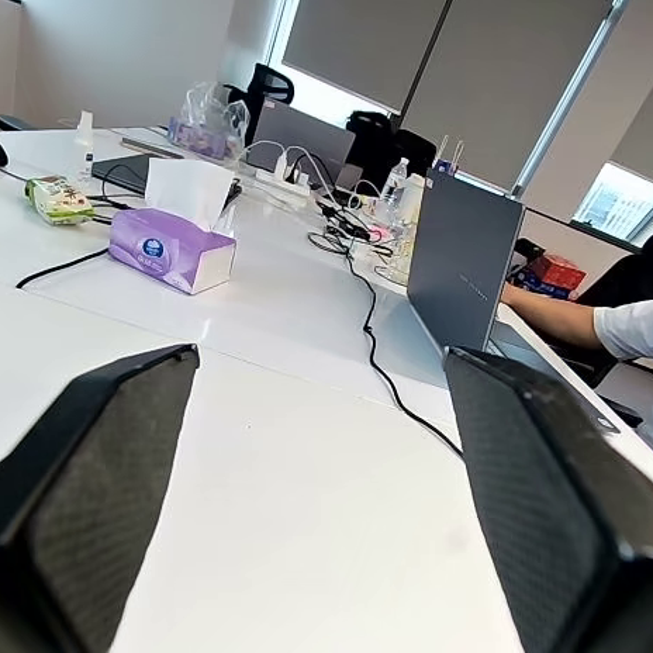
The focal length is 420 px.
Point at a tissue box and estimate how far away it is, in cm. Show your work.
Pixel: (154, 241)
Endpoints: (158, 279), (183, 220)
Apparent size = √((183 − 158)² + (279 − 220)²) = 64 px
Actual size ≈ 8.0 cm
Depth = focal length × actual size ÷ apparent size = 420 × 8.0 ÷ 64 = 52.5 cm
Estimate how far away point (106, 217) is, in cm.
62.3
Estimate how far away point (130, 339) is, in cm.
40.4
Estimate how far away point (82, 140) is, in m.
0.676
